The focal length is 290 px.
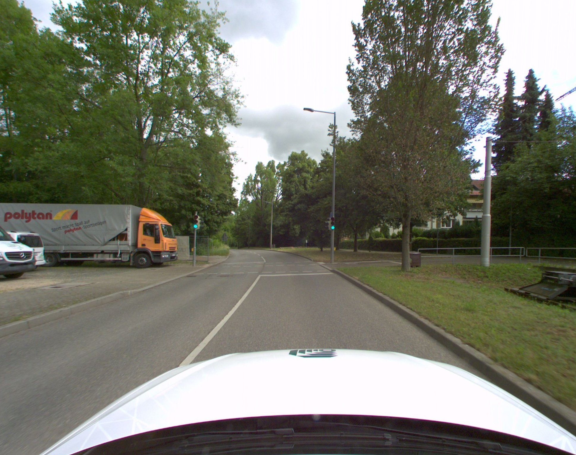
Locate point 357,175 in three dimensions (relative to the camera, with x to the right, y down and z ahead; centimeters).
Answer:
(286, -208, 1164)

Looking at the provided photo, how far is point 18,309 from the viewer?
646cm

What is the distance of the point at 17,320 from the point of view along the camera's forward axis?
5.57 metres

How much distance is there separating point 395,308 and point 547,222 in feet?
63.9

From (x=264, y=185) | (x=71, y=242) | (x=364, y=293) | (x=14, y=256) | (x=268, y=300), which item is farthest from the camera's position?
(x=264, y=185)

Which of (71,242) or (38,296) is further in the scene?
(71,242)

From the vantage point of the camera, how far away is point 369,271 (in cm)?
1217

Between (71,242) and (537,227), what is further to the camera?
(537,227)

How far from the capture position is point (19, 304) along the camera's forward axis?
687cm

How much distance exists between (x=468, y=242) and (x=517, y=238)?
152 inches

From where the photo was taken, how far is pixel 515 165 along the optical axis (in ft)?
58.8

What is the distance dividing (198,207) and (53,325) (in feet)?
80.6

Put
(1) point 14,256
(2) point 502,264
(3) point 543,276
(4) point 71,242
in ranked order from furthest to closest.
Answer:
(4) point 71,242 > (2) point 502,264 > (1) point 14,256 > (3) point 543,276

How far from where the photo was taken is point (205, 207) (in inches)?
1211

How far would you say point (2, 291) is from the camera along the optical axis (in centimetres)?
878

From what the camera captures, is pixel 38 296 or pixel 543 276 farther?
pixel 543 276

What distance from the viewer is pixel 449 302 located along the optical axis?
577cm

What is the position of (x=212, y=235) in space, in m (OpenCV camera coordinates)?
(-9.13, 1.04, 35.99)

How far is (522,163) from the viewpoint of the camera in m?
19.2

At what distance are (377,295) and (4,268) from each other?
12.5 metres

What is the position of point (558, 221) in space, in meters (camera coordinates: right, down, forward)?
(18.85, -0.45, 18.59)

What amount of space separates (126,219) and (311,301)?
531 inches

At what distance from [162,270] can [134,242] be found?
8.34 feet
